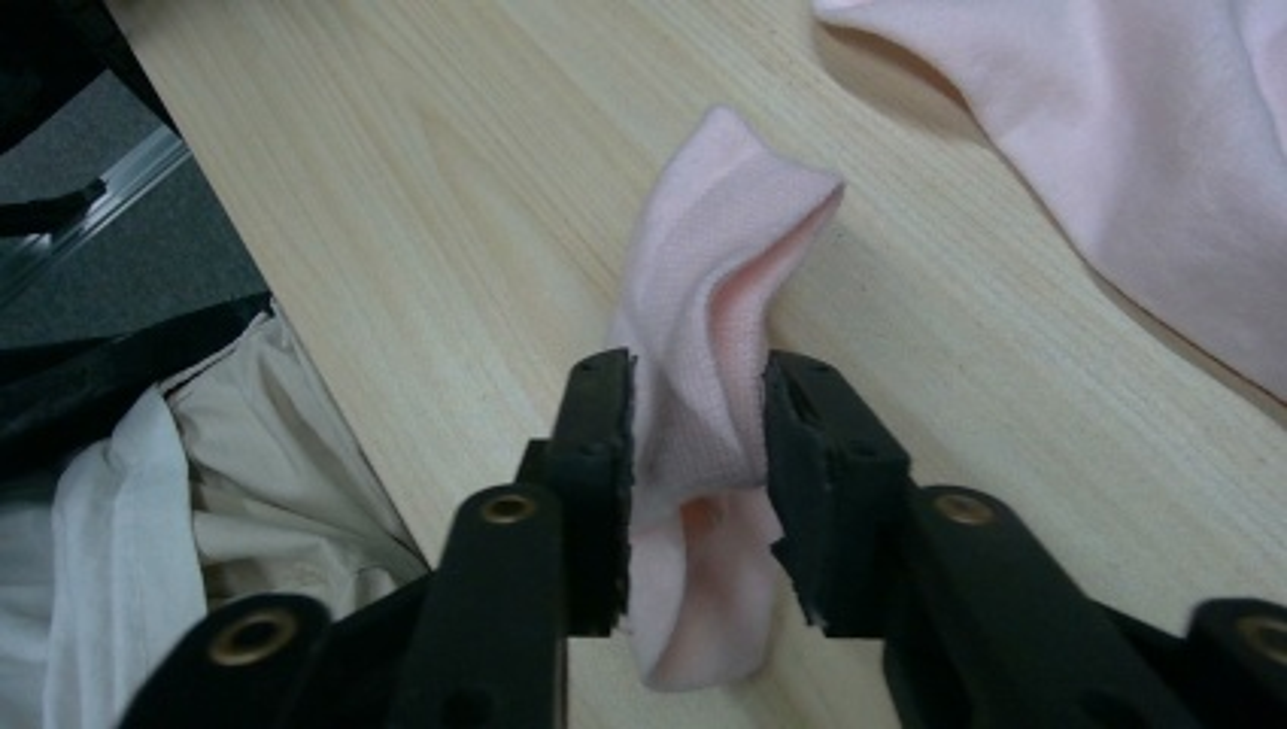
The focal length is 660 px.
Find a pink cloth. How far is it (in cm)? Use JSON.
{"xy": [739, 211], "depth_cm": 10.1}
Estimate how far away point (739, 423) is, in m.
0.094
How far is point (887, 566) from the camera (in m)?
0.075
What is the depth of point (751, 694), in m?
0.134
